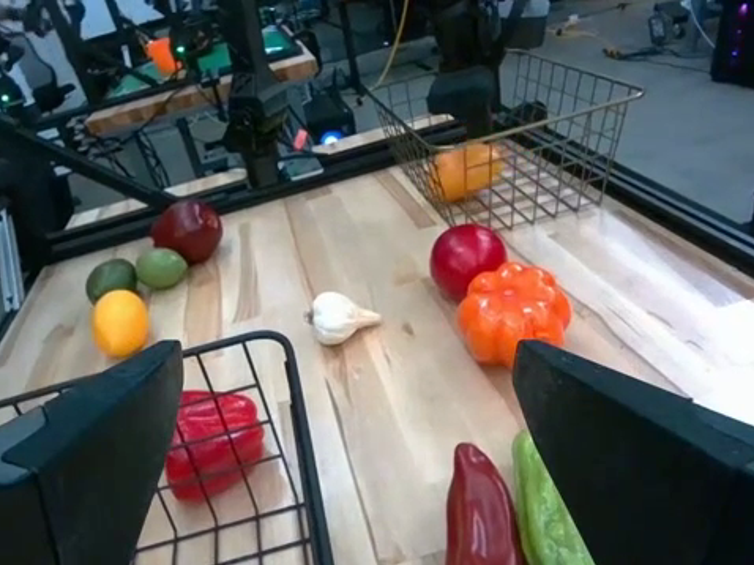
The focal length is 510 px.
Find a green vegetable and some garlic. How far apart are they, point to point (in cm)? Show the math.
Green vegetable: pixel (163, 267), depth ≈ 59.5 cm
Garlic: pixel (335, 316), depth ≈ 44.4 cm
Offset across the image ≈ 19.8 cm
Depth offset = 59.5 - 44.4 = 15.1 cm
Total distance = √(offset across the image² + depth offset²) = √(19.8² + 15.1²) = 24.9 cm
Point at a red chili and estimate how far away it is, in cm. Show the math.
Location: (478, 475)
Edge pixels: (447, 505), (511, 505)
Size in the image = 511 - 447 = 64 px
Real size ≈ 3.4 cm
Depth = focal length × real size / size in the image = 510 × 3.4 / 64 = 27.1 cm
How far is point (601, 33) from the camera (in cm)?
381.1
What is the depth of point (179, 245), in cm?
62.2
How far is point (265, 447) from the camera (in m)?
0.381
